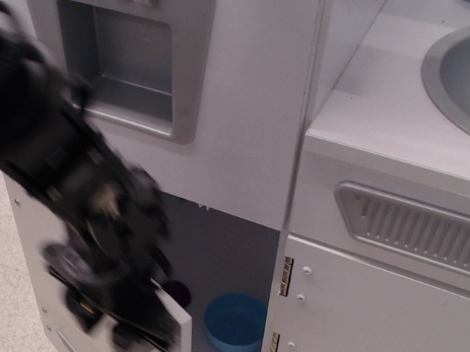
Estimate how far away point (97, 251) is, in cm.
30.4
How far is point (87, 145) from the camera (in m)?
0.247
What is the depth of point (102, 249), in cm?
30.5
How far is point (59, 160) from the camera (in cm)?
24.9
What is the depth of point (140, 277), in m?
0.367
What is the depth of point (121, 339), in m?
0.380
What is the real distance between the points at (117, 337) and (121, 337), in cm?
0.6
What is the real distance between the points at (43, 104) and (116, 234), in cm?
9.6
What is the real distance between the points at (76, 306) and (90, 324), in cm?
3.5
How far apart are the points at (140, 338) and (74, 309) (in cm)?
4.8
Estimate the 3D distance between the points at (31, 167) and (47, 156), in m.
0.007
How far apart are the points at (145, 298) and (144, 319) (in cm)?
1.3
